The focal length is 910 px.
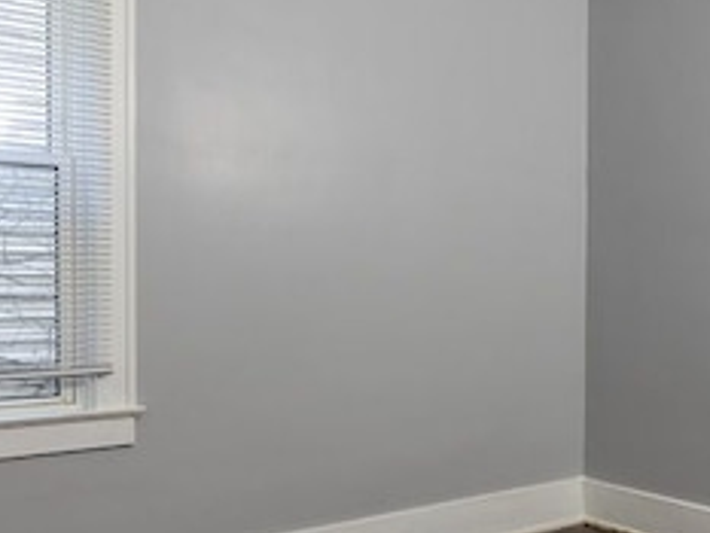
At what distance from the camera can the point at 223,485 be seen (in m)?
3.03

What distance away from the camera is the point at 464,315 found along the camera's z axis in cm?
354

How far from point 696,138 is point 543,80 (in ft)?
2.33

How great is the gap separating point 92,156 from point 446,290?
51.7 inches

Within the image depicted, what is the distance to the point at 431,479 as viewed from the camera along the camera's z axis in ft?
11.3

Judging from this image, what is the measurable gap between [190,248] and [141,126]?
0.39m

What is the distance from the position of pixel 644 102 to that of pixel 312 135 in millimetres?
1373

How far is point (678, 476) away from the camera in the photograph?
134 inches

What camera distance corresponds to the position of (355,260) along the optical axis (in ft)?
10.8

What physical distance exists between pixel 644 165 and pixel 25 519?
2513 millimetres

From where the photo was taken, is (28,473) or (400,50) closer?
(28,473)

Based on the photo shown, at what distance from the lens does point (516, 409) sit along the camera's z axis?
12.0ft

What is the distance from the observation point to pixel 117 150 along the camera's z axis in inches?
115

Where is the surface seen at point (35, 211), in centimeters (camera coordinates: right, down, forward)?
(-87, -14, 284)

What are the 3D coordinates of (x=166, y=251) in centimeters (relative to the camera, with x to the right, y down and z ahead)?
(-55, -4, 298)

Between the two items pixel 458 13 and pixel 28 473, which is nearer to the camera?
pixel 28 473

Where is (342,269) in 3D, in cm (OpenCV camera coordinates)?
(-2, 2, 327)

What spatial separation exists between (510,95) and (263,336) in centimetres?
141

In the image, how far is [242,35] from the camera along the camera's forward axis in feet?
10.2

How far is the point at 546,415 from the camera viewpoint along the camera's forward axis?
3.74m
